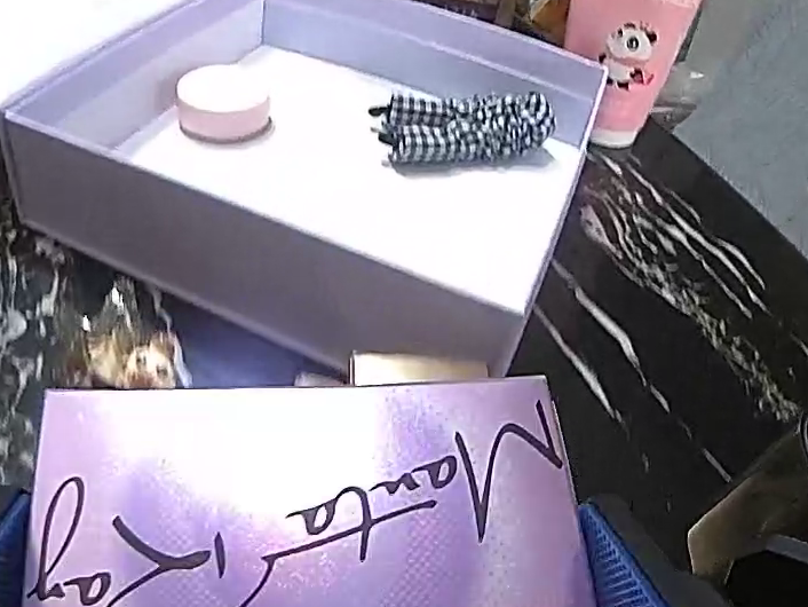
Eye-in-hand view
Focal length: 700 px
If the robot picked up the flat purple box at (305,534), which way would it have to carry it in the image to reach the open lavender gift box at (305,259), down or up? Up
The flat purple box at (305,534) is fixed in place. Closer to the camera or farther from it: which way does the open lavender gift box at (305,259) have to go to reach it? Closer
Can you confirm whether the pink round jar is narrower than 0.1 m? Yes
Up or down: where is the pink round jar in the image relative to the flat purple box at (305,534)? Up
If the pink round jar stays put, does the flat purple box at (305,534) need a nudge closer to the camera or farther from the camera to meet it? Farther
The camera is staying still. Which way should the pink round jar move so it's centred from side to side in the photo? Right
